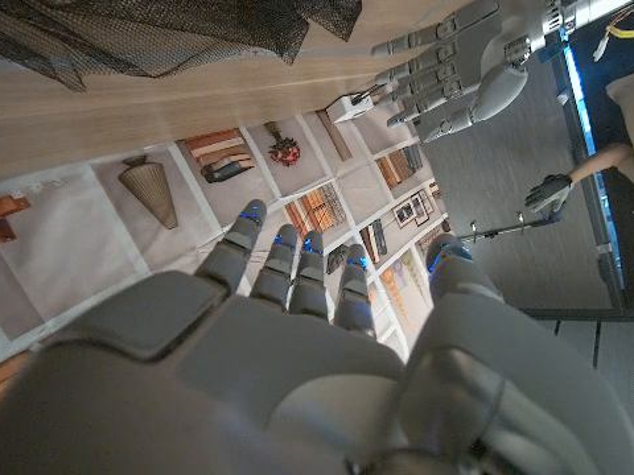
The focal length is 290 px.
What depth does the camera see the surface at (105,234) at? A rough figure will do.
51 centimeters
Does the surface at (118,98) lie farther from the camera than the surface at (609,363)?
no
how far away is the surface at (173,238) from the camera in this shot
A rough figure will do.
57 centimeters
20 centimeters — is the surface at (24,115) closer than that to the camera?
no
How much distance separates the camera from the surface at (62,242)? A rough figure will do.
48 centimeters
